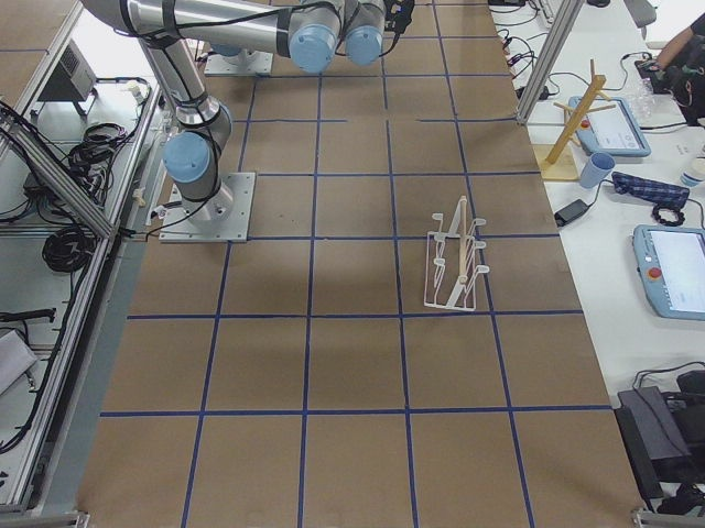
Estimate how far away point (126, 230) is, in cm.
213.8
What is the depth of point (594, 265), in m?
1.22
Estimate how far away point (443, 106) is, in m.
1.45
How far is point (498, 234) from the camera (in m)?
1.18
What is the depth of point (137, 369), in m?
1.00
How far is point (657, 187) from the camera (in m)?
1.32
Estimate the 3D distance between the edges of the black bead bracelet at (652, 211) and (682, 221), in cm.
8.9
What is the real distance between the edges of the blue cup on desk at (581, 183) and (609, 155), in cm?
12.1
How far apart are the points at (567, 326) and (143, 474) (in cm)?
106.0
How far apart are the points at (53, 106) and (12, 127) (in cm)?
126.5
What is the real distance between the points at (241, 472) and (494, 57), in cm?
164.2
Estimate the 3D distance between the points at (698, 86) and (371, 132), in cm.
145.8
